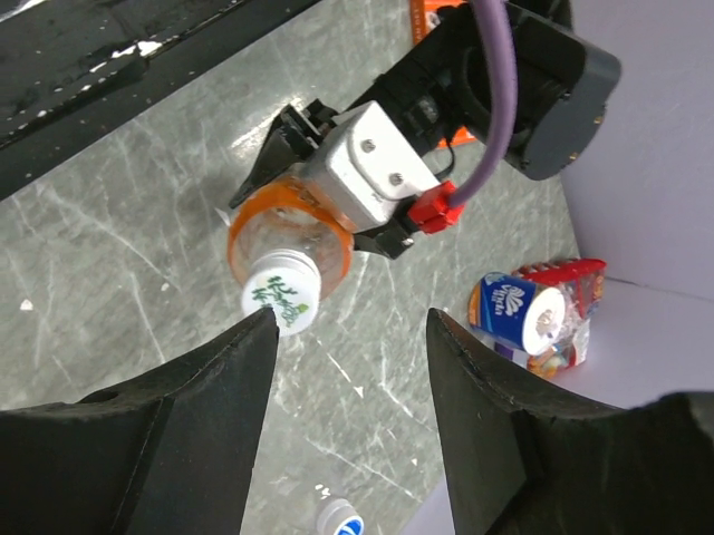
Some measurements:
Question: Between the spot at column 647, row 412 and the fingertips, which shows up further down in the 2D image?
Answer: the spot at column 647, row 412

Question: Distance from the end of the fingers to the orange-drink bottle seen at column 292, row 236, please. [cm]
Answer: 5.9

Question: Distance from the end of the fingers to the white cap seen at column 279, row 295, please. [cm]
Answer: 3.3

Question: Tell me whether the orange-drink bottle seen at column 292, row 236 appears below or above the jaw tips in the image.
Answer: above

